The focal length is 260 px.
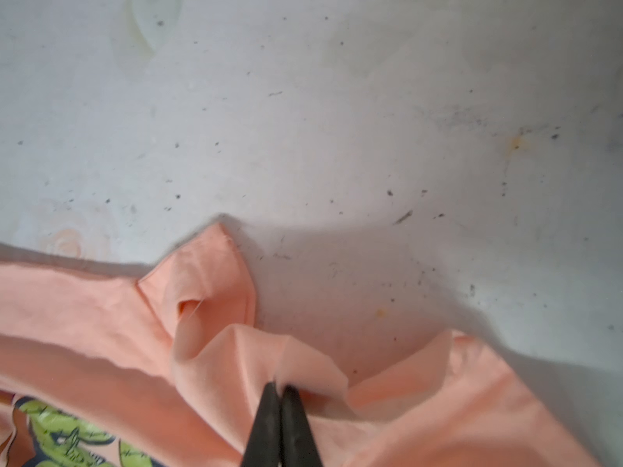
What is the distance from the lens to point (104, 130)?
0.157m

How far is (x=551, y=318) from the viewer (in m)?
0.144

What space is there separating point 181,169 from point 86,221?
7.8cm

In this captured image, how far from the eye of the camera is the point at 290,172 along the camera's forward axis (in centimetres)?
15.0

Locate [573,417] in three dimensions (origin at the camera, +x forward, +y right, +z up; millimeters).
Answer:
(146, 131, -87)

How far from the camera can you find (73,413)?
0.147 metres

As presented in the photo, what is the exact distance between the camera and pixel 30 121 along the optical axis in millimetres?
161

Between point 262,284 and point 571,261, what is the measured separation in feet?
0.510

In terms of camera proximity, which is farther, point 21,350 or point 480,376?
point 21,350

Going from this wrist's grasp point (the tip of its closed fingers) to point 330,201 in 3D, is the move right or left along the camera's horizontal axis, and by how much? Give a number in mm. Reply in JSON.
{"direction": "right", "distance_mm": 22}

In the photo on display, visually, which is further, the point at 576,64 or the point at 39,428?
the point at 39,428

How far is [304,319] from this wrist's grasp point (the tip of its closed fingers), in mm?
63

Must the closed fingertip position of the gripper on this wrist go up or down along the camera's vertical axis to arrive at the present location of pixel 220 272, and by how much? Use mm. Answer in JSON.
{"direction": "up", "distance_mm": 33}

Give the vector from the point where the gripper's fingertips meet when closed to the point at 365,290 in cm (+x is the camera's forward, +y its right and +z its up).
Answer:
(5.9, 4.2, 2.4)

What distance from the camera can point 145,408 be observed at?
0.502 feet

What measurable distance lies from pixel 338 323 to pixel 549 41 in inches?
6.32

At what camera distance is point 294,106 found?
0.148 metres

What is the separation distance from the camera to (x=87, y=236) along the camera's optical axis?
0.530 ft

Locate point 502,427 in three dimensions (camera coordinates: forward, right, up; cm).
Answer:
(14.3, 9.6, -9.3)

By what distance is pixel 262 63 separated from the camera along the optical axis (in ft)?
0.485

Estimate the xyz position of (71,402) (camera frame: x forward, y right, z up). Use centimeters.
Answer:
(14.8, -15.7, -10.4)

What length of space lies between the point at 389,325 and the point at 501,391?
0.195ft

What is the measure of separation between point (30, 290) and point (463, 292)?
0.283 meters

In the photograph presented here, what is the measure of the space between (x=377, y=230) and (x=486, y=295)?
0.205ft

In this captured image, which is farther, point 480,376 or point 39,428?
point 39,428
